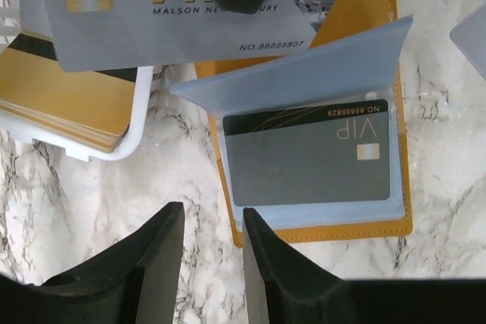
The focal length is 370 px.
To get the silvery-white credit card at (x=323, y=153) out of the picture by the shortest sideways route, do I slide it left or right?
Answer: right
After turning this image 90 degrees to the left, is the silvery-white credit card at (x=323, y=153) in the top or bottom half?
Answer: top
